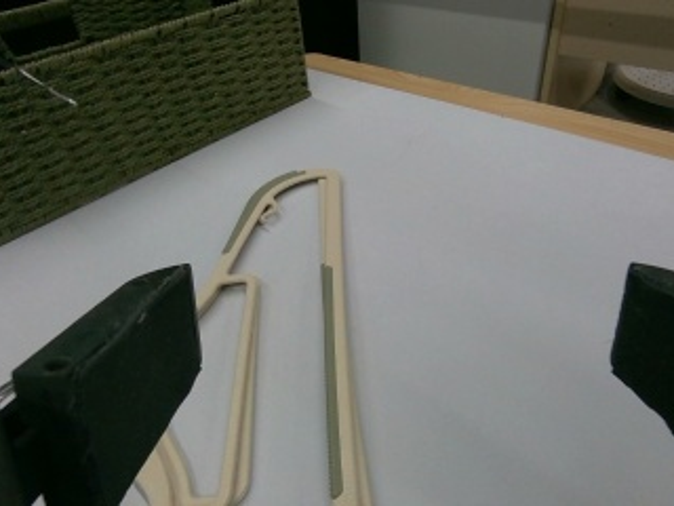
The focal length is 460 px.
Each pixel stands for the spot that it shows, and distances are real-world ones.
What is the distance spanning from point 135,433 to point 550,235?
30.9 cm

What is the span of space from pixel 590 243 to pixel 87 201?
1.373ft

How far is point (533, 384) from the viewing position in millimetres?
233

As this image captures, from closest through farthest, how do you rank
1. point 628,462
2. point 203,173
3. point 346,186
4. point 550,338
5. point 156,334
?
point 156,334, point 628,462, point 550,338, point 346,186, point 203,173

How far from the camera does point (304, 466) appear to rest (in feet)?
0.71

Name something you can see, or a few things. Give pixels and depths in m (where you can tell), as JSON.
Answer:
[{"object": "basket", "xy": [131, 117], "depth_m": 0.423}, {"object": "beige hanger", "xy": [333, 317]}]

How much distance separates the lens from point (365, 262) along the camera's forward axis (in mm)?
321

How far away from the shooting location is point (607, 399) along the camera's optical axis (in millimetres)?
221

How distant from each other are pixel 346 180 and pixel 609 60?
50.11 inches

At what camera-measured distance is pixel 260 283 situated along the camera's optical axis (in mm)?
319

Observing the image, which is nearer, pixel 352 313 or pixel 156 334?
pixel 156 334

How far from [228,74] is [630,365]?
0.47 meters

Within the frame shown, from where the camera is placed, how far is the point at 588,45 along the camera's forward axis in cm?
129.0

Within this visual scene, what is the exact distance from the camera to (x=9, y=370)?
289 millimetres

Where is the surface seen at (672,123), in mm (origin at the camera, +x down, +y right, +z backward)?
(-461, 1193, -1544)

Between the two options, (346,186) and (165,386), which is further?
(346,186)

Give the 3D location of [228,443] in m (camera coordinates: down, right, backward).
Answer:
(0.095, -0.053, -0.230)

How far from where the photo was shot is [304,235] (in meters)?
0.35
